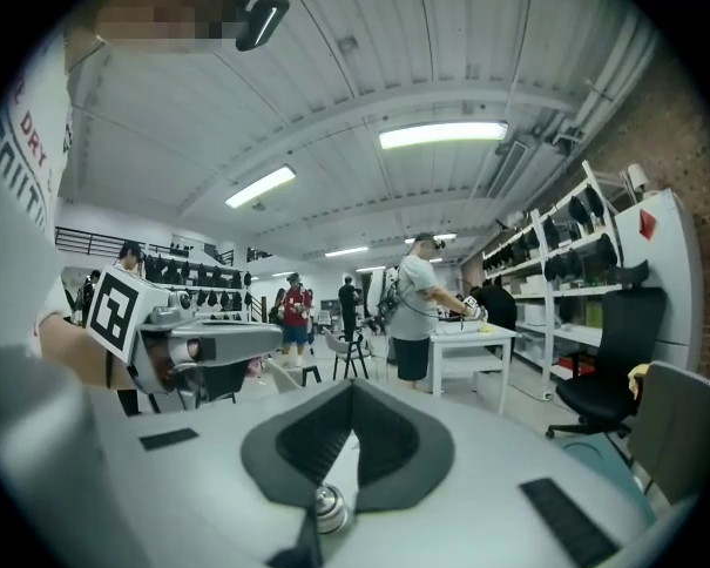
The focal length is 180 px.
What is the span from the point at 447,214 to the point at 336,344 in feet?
11.643

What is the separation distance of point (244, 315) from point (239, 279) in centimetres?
69.7

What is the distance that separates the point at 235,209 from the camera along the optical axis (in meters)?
2.768

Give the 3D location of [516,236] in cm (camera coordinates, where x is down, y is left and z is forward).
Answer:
(-71.3, -232.6, 195.1)

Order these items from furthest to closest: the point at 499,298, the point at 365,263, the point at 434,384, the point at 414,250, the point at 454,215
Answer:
the point at 365,263 > the point at 454,215 > the point at 499,298 > the point at 414,250 > the point at 434,384

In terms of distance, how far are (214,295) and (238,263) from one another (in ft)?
4.373

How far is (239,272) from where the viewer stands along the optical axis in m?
3.095

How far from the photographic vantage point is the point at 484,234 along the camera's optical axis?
4.040 metres

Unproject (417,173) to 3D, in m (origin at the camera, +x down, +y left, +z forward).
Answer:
(-1.662, -0.914, 2.304)

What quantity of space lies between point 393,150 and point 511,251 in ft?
7.350

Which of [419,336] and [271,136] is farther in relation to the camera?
[271,136]

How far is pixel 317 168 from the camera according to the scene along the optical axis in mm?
2156

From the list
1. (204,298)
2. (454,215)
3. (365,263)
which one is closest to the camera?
(204,298)

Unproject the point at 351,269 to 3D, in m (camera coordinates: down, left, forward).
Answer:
(-0.405, 0.096, 4.814)

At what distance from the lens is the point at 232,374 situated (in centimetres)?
15.8

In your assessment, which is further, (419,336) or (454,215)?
(454,215)

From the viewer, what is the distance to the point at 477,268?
4472 millimetres

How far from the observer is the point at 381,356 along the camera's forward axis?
320.2cm

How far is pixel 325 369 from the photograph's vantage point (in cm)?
271.8

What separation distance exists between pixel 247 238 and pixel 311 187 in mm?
2282

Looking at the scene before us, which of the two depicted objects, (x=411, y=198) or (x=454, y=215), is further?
(x=454, y=215)

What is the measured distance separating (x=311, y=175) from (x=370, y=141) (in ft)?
3.162

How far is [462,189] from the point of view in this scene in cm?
259.8
